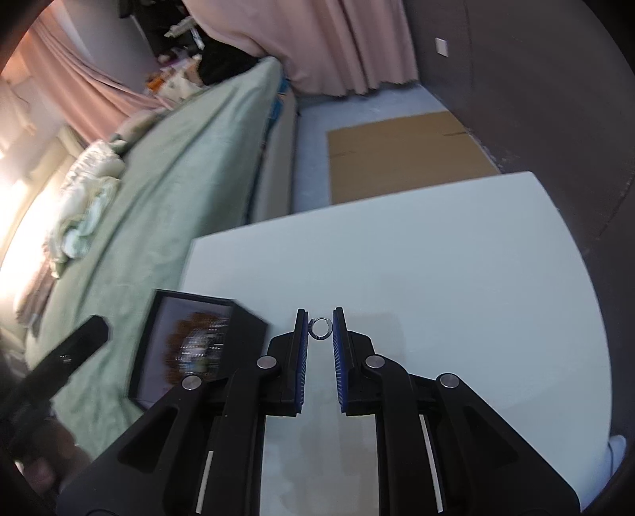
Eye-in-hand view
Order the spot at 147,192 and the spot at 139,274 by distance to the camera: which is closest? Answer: spot at 139,274
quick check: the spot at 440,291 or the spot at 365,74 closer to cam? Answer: spot at 440,291
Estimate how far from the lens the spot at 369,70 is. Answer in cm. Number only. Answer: 113.0
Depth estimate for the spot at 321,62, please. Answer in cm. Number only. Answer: 112.3
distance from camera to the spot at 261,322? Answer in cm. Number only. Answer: 19.6
